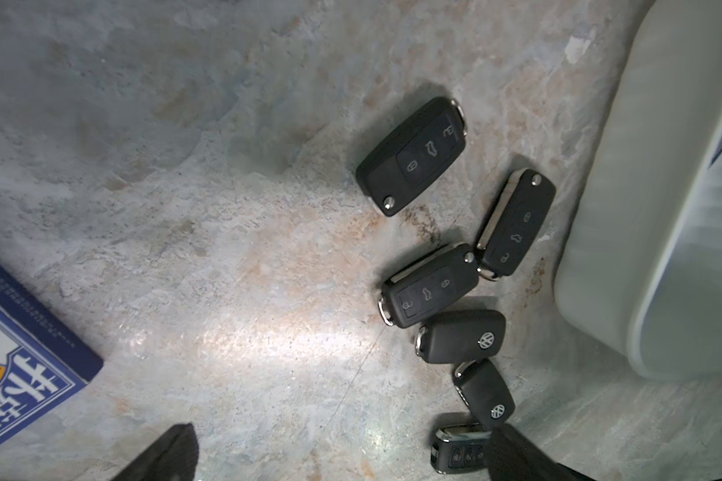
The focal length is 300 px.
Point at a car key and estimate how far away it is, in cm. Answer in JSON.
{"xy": [431, 284], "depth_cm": 18.1}
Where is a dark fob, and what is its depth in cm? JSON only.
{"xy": [425, 143], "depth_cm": 15.5}
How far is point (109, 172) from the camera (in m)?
0.135
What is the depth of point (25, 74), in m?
0.118
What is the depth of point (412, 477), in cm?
24.7
